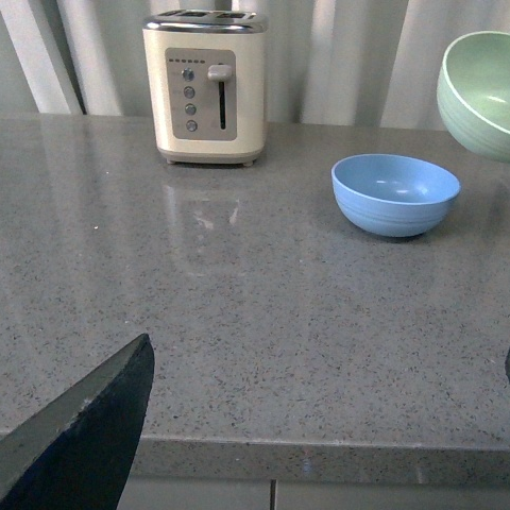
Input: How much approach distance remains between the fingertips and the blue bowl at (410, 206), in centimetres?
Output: 28.3 cm
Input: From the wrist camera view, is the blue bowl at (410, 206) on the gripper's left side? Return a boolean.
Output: false
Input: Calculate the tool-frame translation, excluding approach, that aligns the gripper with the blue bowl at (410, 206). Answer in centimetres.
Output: 10.5 cm right; 8.1 cm down
